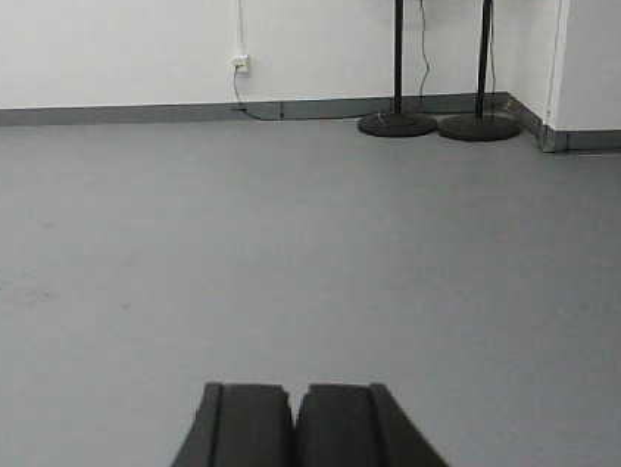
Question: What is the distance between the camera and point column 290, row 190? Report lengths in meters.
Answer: 2.83

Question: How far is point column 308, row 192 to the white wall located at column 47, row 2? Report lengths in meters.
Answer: 1.77

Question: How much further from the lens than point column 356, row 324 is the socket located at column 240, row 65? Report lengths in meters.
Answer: 1.76

